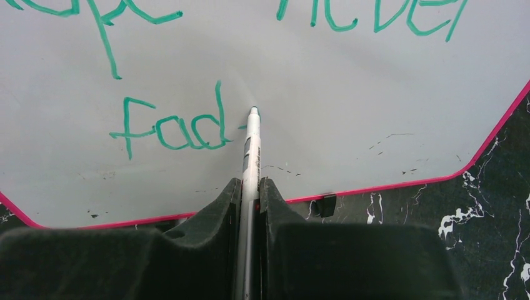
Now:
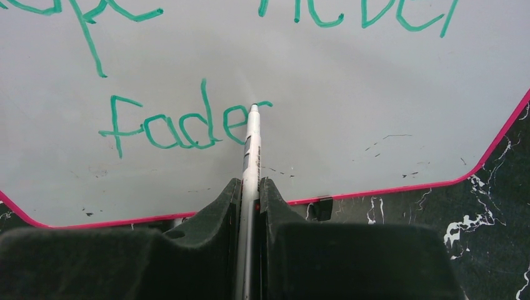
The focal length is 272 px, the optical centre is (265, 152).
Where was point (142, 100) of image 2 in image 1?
[155, 102]
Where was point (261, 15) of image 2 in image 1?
[279, 19]
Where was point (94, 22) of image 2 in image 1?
[112, 24]
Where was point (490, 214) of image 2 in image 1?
[480, 206]
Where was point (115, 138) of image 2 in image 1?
[125, 140]
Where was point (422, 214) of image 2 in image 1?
[418, 208]
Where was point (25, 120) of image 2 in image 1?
[33, 122]
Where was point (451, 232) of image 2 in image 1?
[445, 225]
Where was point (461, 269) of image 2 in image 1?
[455, 259]
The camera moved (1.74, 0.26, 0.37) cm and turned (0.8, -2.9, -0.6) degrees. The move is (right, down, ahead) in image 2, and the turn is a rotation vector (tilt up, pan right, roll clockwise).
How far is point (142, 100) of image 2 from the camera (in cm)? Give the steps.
Match in image 1: (155, 102)
Lens distortion: small
Corrected for the turn = (155, 102) rotated by (-0.8, 2.9, 0.6) degrees = (171, 106)
Shift in x = 171 - 142 = 29 px
Pixels from centre = 171 - 265 = -94 px
Depth = (focal length * move right - pixels from centre * move ahead) / shift = (272 * 1.74 - (-94) * 0.37) / 29 = (473.28 - (-34.78)) / 29 = 508.06 / 29 = 17.5 cm
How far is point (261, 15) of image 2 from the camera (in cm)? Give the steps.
Match in image 1: (279, 19)
Lens distortion: small
Corrected for the turn = (279, 19) rotated by (-0.8, 2.9, 0.6) degrees = (294, 23)
Shift in x = 294 - 261 = 33 px
Pixels from centre = 294 - 265 = 29 px
Depth = (focal length * move right - pixels from centre * move ahead) / shift = (272 * 1.74 - 29 * 0.37) / 33 = (473.28 - 10.73) / 33 = 462.55 / 33 = 14.0 cm
